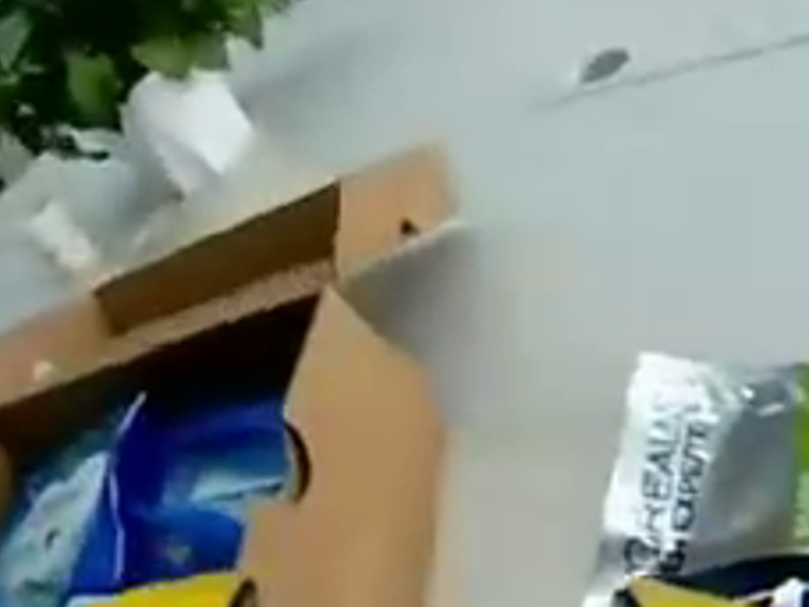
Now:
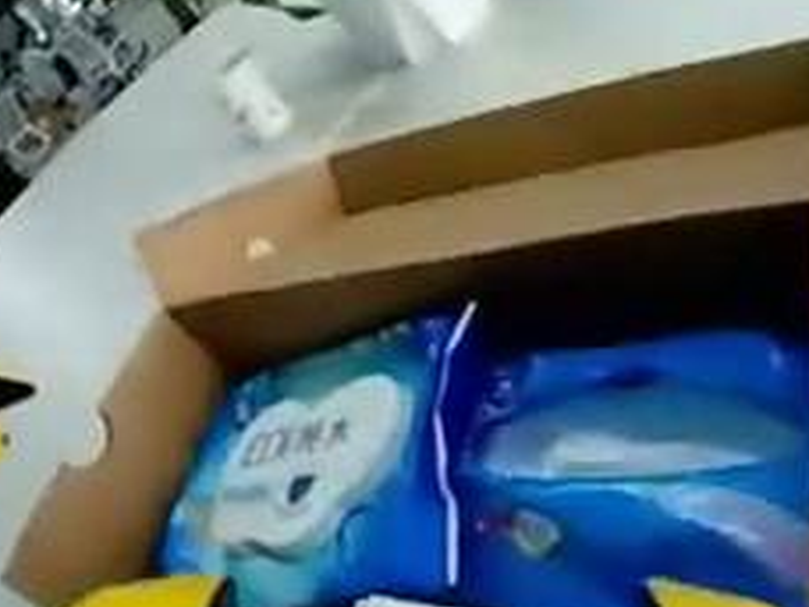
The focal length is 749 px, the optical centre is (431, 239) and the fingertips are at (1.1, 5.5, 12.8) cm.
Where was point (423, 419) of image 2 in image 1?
[108, 477]
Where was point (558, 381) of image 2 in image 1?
[201, 441]
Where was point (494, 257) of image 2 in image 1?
[145, 359]
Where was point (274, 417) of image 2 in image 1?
[47, 493]
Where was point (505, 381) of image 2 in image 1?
[168, 446]
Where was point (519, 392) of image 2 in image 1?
[177, 452]
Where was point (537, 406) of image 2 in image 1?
[188, 461]
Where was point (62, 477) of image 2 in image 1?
out of view
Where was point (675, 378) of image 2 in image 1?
[265, 429]
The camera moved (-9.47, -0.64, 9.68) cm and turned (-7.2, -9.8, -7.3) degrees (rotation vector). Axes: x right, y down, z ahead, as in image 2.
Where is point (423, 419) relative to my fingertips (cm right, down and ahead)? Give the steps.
Same point in image 1: (108, 477)
Lens distortion: too large to triangulate
Depth by eye ≈ 22.6 cm
Right of the camera = (x − centre x) × depth ÷ focal length = (423 − 431) × 22.6 ÷ 749 = -0.2 cm
Down from the camera = (y − centre y) × depth ÷ focal length = (419 − 239) × 22.6 ÷ 749 = 5.4 cm
Offset = (right, down, depth) − fingertips = (-0.2, 5.4, 22.6) − (1.1, 5.5, 12.8) = (-1.3, -0.1, 9.8) cm
Is that point where the fingertips would close? no
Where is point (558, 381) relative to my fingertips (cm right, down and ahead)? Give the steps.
Same point in image 1: (201, 441)
Lens distortion: too large to triangulate
Depth by eye ≈ 21.9 cm
Right of the camera = (x − centre x) × depth ÷ focal length = (558 − 431) × 21.9 ÷ 749 = 3.7 cm
Down from the camera = (y − centre y) × depth ÷ focal length = (381 − 239) × 21.9 ÷ 749 = 4.2 cm
Offset = (right, down, depth) − fingertips = (3.7, 4.2, 21.9) − (1.1, 5.5, 12.8) = (2.6, -1.3, 9.1) cm
Is that point where the fingertips would close? no
